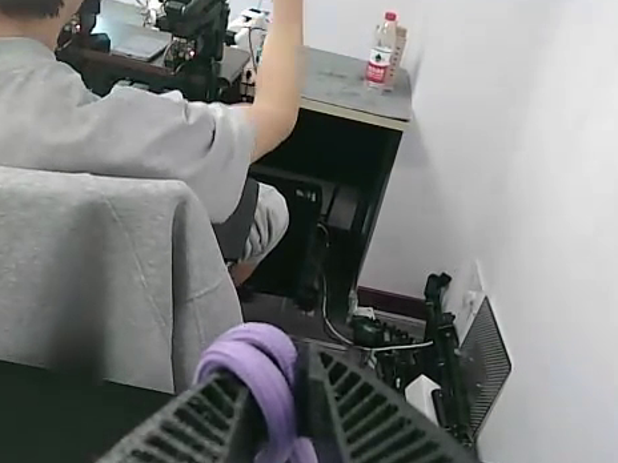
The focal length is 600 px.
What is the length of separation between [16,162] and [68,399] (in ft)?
0.728

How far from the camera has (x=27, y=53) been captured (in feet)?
1.958

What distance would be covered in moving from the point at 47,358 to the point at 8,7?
348 mm

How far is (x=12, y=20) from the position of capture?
0.620 meters

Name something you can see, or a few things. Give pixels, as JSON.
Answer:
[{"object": "black mesh panel", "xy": [486, 362]}, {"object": "bottle", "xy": [380, 48]}, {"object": "dark desk", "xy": [357, 84]}, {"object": "grey cloth", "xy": [45, 273]}]

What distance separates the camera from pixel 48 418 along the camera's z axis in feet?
1.687

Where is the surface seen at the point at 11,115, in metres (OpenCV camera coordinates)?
(-0.275, -0.107, 0.574)

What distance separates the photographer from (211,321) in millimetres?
641

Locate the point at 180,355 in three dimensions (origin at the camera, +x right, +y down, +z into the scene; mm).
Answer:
(-135, 131, 636)

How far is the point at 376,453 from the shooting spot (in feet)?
0.310

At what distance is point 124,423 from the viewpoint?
522 millimetres

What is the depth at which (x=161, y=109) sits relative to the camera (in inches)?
24.88

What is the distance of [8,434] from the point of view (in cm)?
49.4
